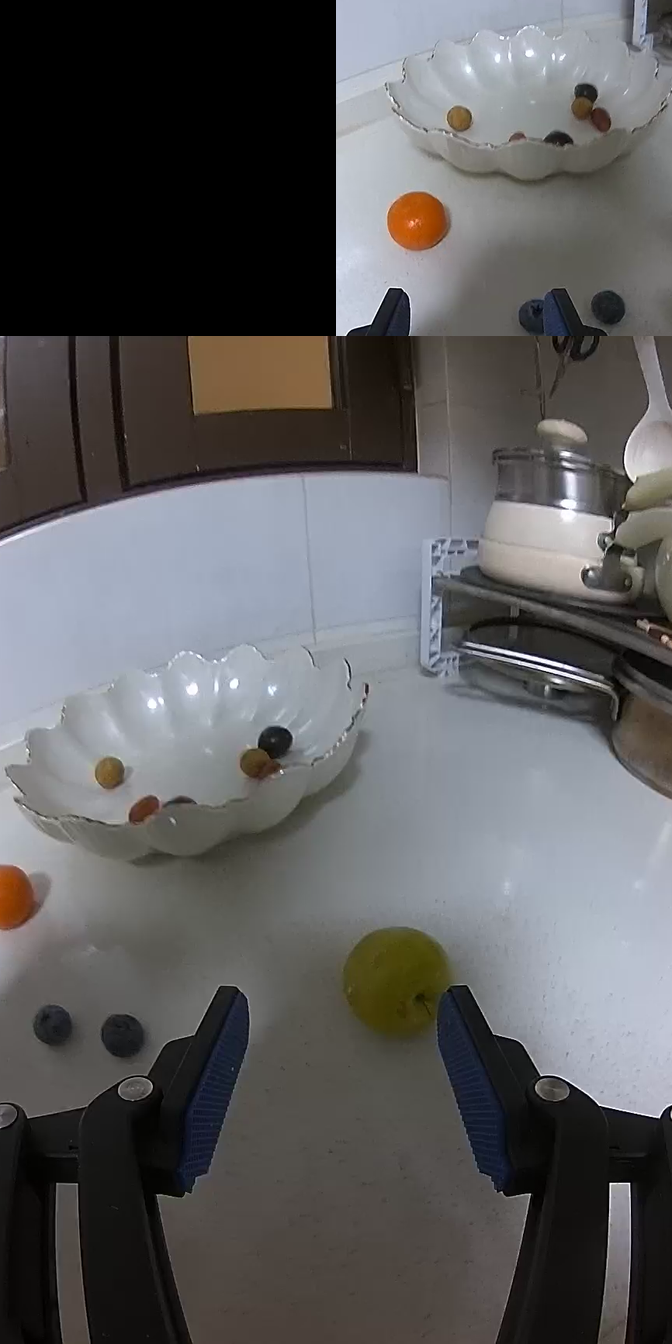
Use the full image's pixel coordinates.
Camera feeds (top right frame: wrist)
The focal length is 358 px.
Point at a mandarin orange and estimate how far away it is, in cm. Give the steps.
Location: (418, 220)
Endpoints: (386, 221), (450, 221)
Size in the image = 450 − 386 = 64 px
Physical size ≈ 4.7 cm
Distance = focal length × physical size ÷ size in the image = 358 × 4.7 ÷ 64 = 26.3 cm
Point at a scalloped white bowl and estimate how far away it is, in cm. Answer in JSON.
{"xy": [532, 161], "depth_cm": 25.2}
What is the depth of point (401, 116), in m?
0.28
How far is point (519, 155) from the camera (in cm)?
24.6
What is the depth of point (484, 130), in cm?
36.6
